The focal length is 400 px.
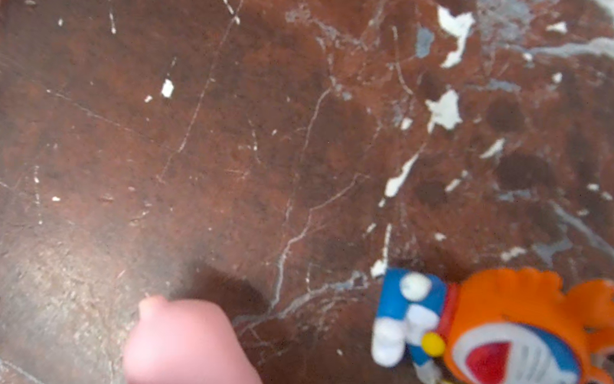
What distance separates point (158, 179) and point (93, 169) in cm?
2.2

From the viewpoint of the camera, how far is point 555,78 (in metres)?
0.129

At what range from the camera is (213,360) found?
0.089 m

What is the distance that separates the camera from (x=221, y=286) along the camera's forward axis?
0.116 m

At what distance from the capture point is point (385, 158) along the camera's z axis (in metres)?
0.123

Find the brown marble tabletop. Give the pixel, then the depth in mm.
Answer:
[287, 71], 123 mm

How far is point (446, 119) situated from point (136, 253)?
0.099 metres

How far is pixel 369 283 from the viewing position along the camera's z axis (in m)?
0.120

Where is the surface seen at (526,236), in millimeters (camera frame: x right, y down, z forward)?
(58, 11, 125)

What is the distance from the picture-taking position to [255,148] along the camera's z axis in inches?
4.75

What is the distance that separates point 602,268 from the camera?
0.126 meters

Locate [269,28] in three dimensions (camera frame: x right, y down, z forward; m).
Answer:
(-0.013, -0.048, 0.124)

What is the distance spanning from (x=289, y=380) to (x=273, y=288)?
24mm

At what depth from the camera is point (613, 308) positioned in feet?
0.307

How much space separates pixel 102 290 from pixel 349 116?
0.295 feet
